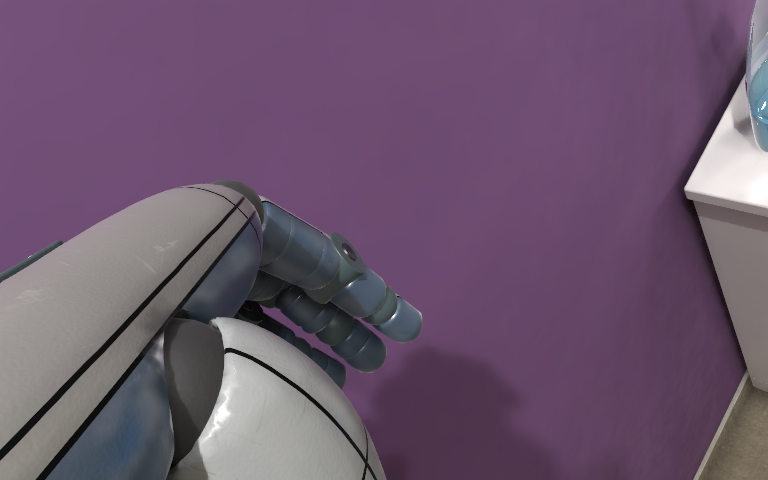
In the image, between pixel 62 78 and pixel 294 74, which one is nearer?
pixel 62 78

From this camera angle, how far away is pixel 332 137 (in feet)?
0.96

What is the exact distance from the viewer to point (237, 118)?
0.25m

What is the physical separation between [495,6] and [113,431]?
34.1cm

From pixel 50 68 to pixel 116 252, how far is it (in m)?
0.15

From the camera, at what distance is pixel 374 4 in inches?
11.25

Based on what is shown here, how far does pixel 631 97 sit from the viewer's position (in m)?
0.49

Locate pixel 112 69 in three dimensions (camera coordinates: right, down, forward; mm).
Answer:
(-104, -65, 215)

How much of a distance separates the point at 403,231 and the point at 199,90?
15.3cm

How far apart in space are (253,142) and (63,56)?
0.08 metres

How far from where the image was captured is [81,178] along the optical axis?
0.718 ft

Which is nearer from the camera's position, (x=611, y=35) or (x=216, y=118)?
(x=216, y=118)

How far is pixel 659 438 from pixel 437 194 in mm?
706

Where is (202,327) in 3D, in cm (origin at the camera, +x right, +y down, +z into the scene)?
(-2.7, 1.3, 8.5)

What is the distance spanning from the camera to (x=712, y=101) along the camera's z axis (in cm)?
61.3

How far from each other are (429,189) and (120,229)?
0.27 metres

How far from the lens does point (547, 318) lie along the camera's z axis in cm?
50.5

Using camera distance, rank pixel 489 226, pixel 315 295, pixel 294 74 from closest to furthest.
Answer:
pixel 315 295
pixel 294 74
pixel 489 226

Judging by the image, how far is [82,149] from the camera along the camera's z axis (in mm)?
216

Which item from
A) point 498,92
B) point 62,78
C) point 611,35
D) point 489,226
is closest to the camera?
point 62,78

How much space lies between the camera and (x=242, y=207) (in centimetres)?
11.8

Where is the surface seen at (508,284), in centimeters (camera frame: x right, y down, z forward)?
(9.9, 3.5, 44.6)

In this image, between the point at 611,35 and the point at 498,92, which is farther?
the point at 611,35
